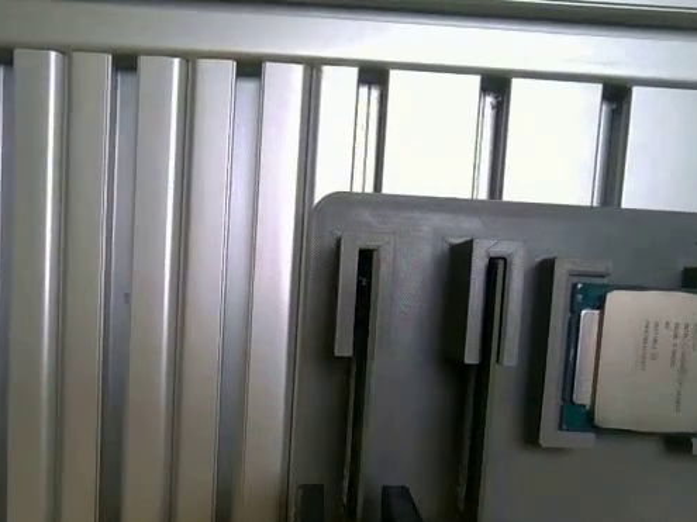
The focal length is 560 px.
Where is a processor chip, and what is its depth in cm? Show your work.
Pixel: (662, 345)
Edge pixels: (655, 432), (667, 292)
Size in pixels = sqrt((667 - 655)^2 + (432 - 292)^2) = 141 px
Physical size ≈ 4.2 cm
Depth = focal length * physical size / size in pixels = 560 * 4.2 / 141 = 16.7 cm
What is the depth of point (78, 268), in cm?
18.4
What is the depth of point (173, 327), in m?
0.187
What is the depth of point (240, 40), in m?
0.178
